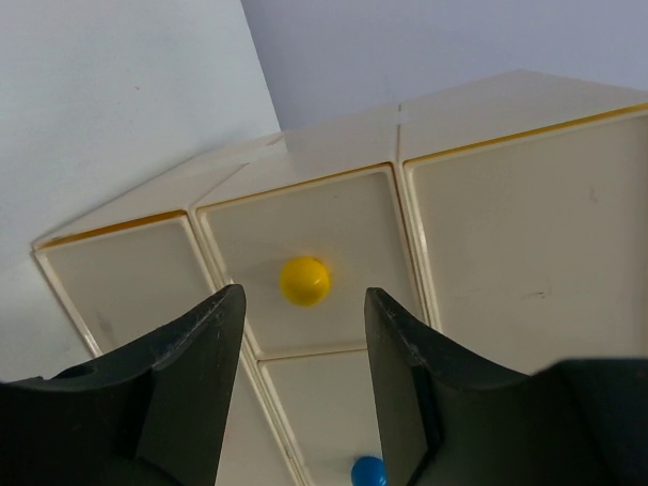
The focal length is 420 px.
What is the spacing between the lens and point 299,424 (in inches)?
8.05

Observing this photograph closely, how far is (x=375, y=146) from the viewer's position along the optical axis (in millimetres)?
172

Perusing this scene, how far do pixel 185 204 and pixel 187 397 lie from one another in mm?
97

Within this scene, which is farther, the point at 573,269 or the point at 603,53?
the point at 603,53

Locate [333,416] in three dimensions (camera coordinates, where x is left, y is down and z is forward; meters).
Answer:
(-0.005, 0.083, 0.198)

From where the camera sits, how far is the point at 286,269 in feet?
0.533

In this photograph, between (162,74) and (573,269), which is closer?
(573,269)

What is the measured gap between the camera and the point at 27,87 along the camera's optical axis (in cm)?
19.0

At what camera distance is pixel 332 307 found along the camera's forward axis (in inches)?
6.78

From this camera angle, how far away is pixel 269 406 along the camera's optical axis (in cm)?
20.0

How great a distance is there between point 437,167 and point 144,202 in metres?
0.134

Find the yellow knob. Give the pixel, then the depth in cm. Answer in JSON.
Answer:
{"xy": [304, 280], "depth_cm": 15.9}

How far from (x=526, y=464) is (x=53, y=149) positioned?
227 millimetres

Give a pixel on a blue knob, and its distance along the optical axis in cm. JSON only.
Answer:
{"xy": [367, 475], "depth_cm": 20.0}

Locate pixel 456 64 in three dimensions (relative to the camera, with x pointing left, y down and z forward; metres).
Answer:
(-0.172, -0.231, 0.541)

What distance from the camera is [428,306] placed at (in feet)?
0.537

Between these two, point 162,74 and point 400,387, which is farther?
point 162,74

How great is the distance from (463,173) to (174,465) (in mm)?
119

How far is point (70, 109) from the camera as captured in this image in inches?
8.37
